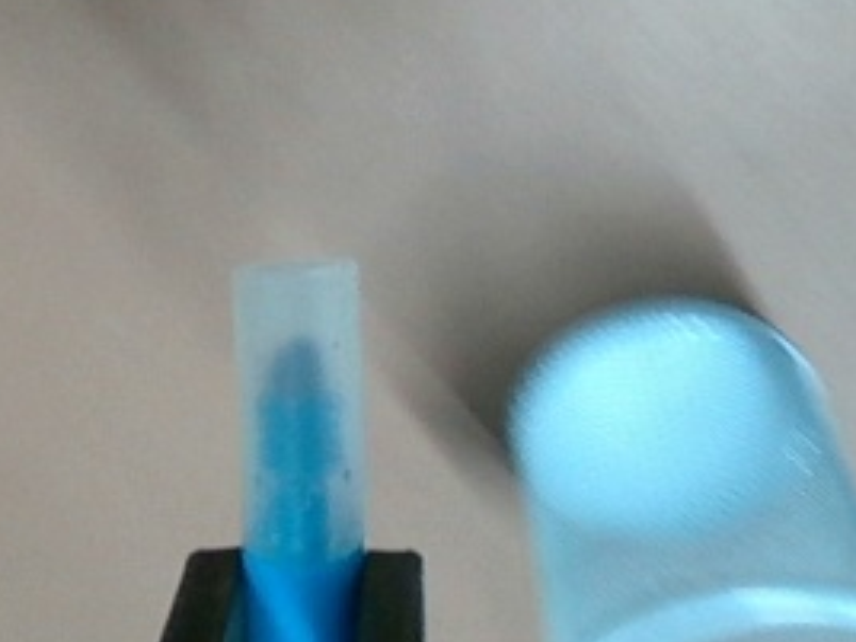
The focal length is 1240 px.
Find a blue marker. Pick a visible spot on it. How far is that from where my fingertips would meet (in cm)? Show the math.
Where the fingertips would meet: pixel (303, 618), depth ≈ 16.4 cm
Blue marker: pixel (295, 308), depth ≈ 15.3 cm
Ahead = object depth - fingertip depth = 15.3 - 16.4 = -1.1 cm
Right of the fingertips ≈ 0.0 cm
Down from the fingertips ≈ -4.2 cm
Straight-line distance = sqrt(ahead^2 + right^2 + down^2) = sqrt((-1.1)^2 + 0.0^2 + (-4.2)^2) = 4.3 cm
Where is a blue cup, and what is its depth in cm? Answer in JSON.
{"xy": [720, 592], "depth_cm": 23.2}
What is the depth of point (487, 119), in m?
0.28
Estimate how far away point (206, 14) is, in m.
0.27
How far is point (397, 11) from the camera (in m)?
0.27
